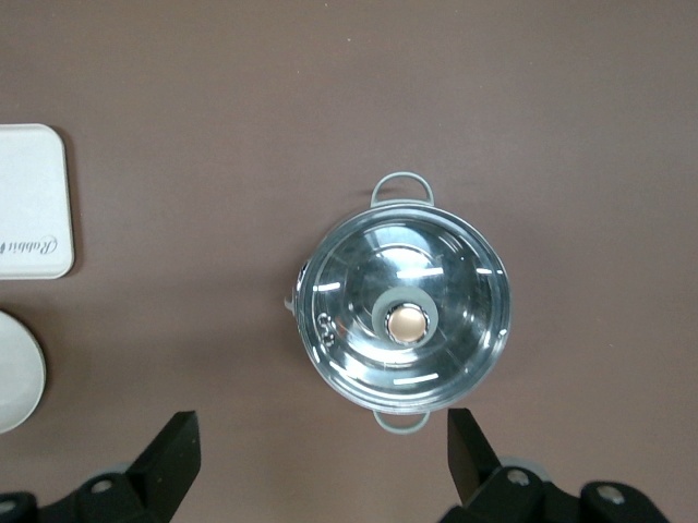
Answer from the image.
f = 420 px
Work out how far the pot at (404, 321) is from the spot at (347, 128).
1. 21 cm 2. 42 cm 3. 29 cm
Answer:
3. 29 cm
Could you estimate how far the pot at (404, 321) is from the camera?
1. 42 cm 2. 28 cm 3. 19 cm 4. 13 cm
Answer:
1. 42 cm
Estimate the distance from the camera to the spot at (468, 193).
1. 58 cm 2. 31 cm
Answer:
1. 58 cm
please estimate depth for the spot at (545, 404)
1. 33 cm 2. 208 cm 3. 113 cm 4. 61 cm
Answer:
4. 61 cm
